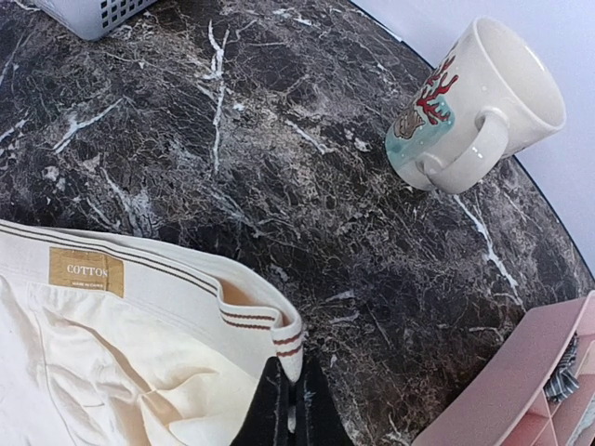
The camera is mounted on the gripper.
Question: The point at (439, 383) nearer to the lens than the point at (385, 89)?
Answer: yes

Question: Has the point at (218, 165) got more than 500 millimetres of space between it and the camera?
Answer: no

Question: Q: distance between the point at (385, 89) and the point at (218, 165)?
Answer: 186 millimetres

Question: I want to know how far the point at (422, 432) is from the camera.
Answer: 205 millimetres

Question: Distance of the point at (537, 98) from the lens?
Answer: 172 millimetres

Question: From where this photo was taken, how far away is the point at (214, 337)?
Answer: 156 millimetres

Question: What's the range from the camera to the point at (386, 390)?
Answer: 214 millimetres

